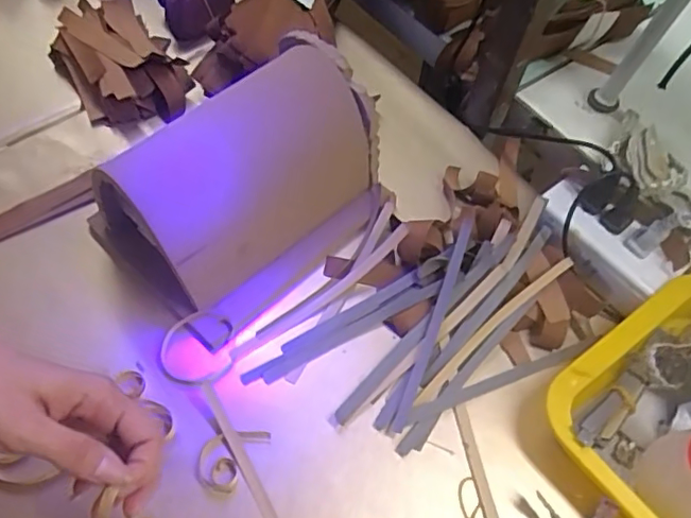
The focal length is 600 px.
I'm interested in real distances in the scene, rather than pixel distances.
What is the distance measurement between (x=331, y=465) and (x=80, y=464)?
17.9cm

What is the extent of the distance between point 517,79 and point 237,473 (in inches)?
15.96

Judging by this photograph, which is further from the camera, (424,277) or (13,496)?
(424,277)

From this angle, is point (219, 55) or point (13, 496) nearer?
point (13, 496)

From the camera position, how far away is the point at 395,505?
1.328 ft

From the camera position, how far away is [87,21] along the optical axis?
0.572 meters

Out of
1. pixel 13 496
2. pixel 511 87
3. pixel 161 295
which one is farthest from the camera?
pixel 511 87

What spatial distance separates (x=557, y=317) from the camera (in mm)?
465

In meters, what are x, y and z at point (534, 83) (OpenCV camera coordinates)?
(0.174, -0.161, 0.568)

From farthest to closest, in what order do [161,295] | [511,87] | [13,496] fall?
1. [511,87]
2. [161,295]
3. [13,496]

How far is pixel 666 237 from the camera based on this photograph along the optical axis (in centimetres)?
46.6

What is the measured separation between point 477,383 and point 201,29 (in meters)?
0.433

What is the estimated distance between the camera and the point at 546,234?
0.497 m

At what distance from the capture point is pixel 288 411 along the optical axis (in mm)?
431

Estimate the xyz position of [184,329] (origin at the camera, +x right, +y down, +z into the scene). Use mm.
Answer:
(-123, 54, 451)

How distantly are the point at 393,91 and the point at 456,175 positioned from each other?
12.4 cm

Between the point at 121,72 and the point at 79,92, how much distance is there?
52 mm

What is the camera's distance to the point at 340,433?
16.78 inches

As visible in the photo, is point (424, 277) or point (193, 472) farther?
point (424, 277)

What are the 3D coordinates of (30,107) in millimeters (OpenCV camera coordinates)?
(-297, -142, 564)

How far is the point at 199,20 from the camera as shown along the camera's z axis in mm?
599

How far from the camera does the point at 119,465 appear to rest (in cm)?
30.1

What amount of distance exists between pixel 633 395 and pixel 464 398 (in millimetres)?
119
